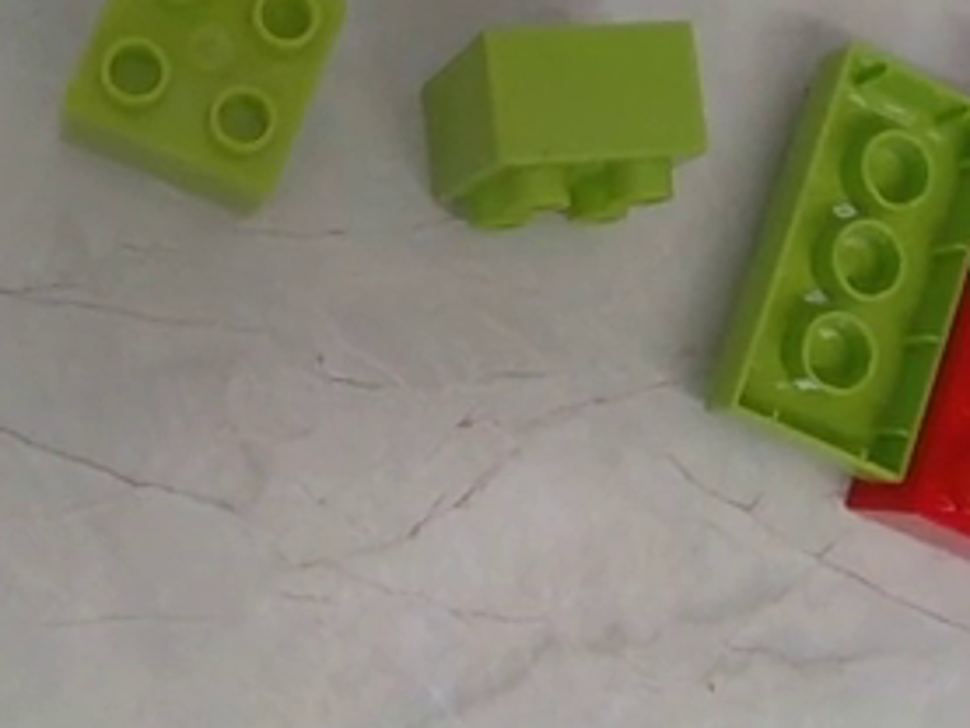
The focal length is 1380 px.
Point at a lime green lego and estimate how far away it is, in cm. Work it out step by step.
Location: (849, 295)
Endpoints: (804, 439), (920, 76)
Span in pixels = sqrt((920 - 804)**2 + (439 - 76)**2) = 381 px
Real span ~ 6.2 cm
Distance from the camera = focal length * real span / span in pixels = 1380 * 6.2 / 381 = 22.5 cm
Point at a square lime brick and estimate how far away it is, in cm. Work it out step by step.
Location: (576, 120)
Endpoints: (429, 133), (702, 113)
Span in pixels = sqrt((702 - 429)**2 + (133 - 113)**2) = 274 px
Real span ~ 4.0 cm
Distance from the camera = focal length * real span / span in pixels = 1380 * 4.0 / 274 = 20.1 cm
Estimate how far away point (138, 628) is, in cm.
20.1
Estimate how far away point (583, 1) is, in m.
0.226
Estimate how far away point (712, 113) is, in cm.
22.8
